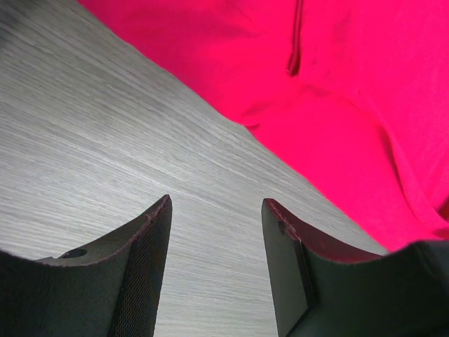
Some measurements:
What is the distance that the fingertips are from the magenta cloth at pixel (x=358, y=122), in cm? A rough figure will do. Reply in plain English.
Distance from the claw tips to the magenta cloth is estimated at 20 cm.
